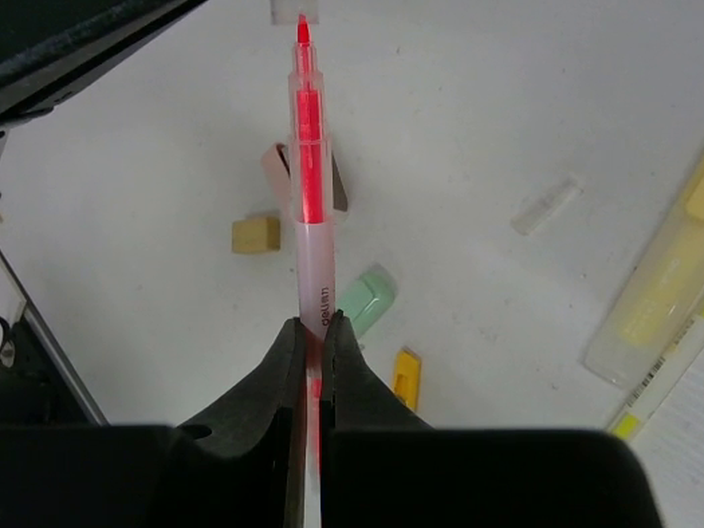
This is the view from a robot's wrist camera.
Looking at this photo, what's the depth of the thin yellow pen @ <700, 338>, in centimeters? 21 cm
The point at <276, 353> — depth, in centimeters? 11 cm
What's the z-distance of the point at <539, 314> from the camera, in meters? 0.25 m
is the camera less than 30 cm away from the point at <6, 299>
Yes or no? no
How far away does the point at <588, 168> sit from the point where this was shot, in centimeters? 24 cm
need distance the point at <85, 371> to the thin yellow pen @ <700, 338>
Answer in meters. 0.46 m
